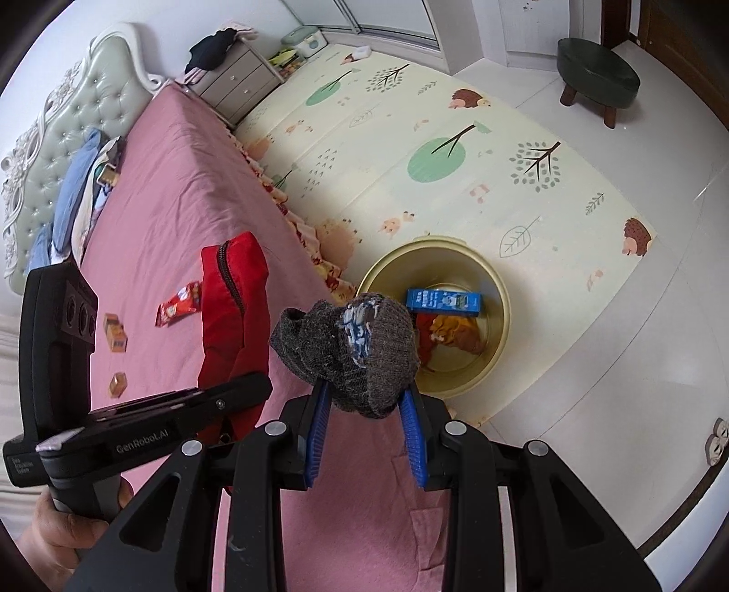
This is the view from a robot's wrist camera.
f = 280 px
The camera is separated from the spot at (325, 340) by 11 centimetres.
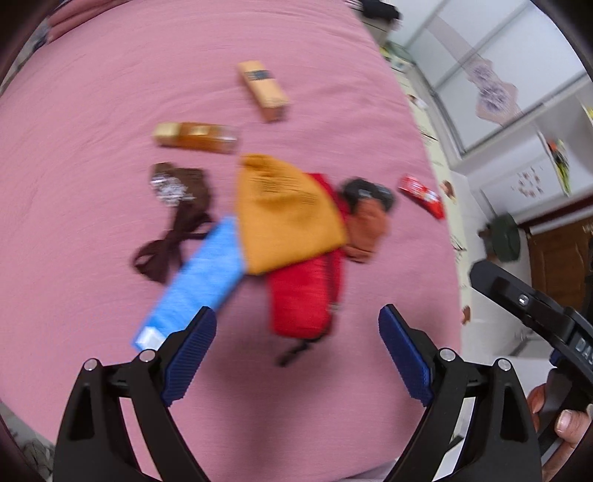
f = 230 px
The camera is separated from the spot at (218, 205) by 25 centimetres.
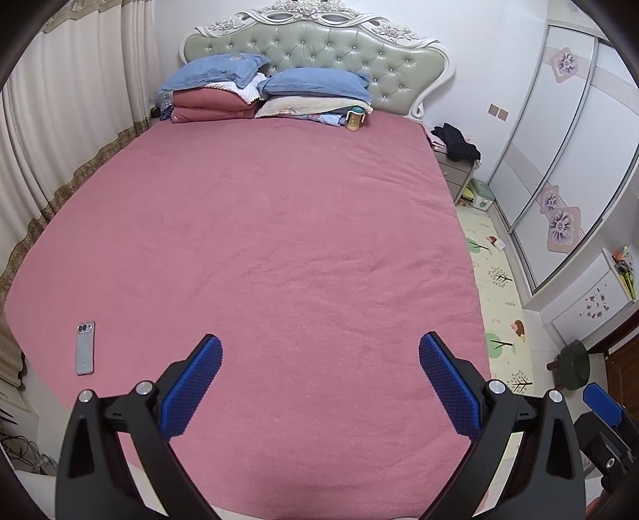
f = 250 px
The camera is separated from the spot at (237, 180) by 82 centimetres.
